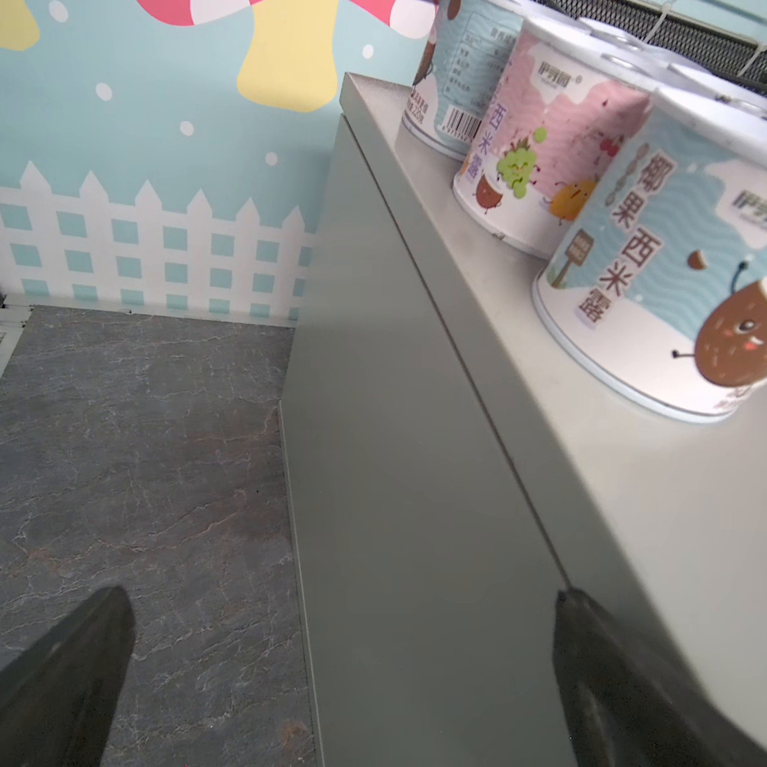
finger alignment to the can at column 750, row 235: Right 97 millimeters, up 69 millimeters
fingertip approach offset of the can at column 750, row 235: 40 millimeters
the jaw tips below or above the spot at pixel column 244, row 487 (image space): Below
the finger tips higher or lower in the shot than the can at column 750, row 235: Lower
